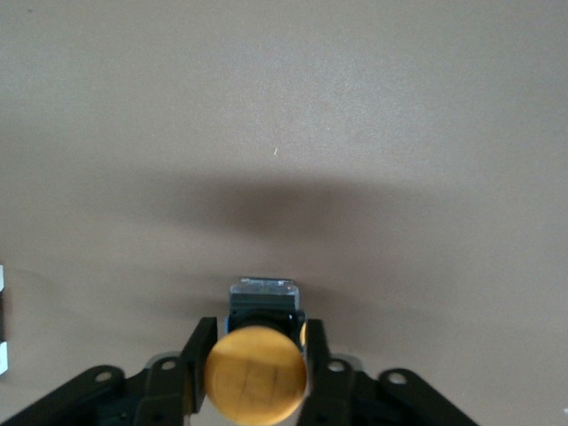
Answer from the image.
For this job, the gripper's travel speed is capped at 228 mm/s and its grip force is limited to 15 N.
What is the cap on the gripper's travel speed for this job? The travel speed is capped at 228 mm/s.
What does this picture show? It shows a plain greyish surface with soft shadows, two black gripper fingers at the bottom, a round yellow-orange object between them, and a dark block just beyond it.
By how much does the camera's distance to the spot at pixel <72, 375> exceed its distance to the spot at pixel <68, 88>? 3.0 centimeters
Find the depth of the spot at pixel <418, 54>. 17.5 centimeters
For the log: distance between the yellow button at <255, 373> and the spot at pixel <418, 54>? 16.9 centimeters
Is the spot at pixel <449, 406> nearer to the camera than the yellow button at <255, 373>, or the other way round? the spot at pixel <449, 406>
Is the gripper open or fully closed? The gripper is partly open, with a gap between its two fingers.
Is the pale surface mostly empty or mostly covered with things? The surface is mostly empty.
